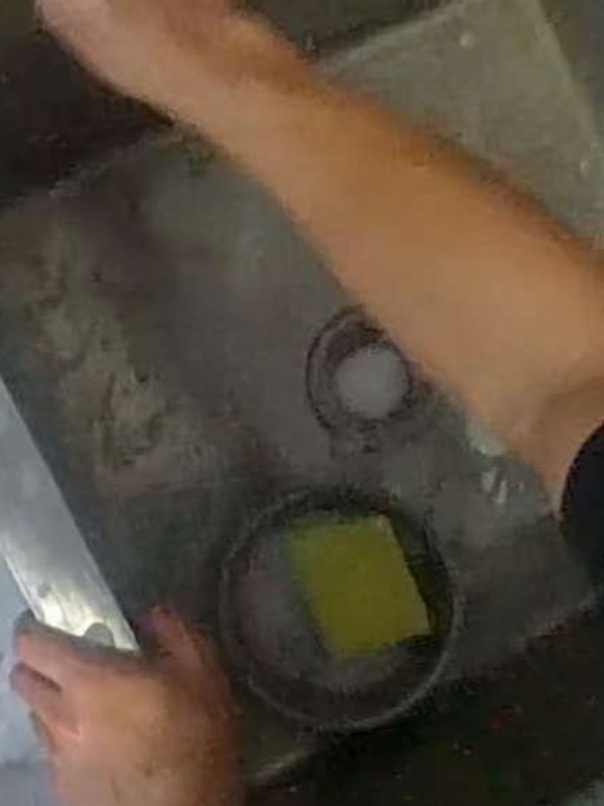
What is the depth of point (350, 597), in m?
0.813
